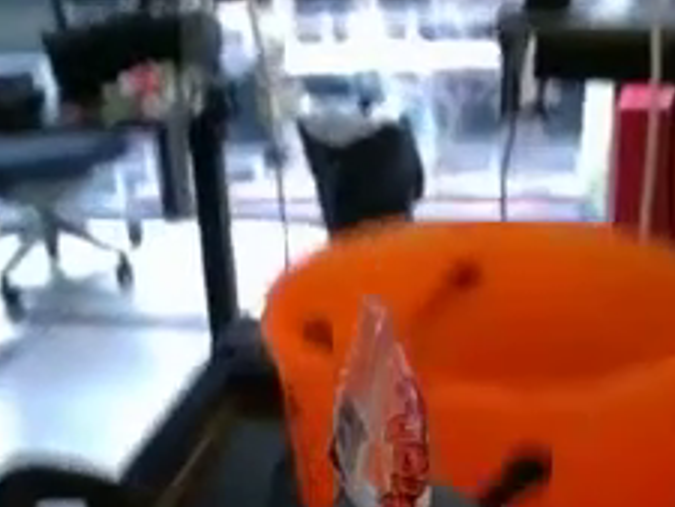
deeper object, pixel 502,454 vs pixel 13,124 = pixel 13,124
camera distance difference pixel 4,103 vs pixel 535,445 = 156.5cm
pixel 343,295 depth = 44.0cm
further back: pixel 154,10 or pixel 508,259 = pixel 154,10
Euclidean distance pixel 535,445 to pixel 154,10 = 188.1cm
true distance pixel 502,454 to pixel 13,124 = 174.3cm
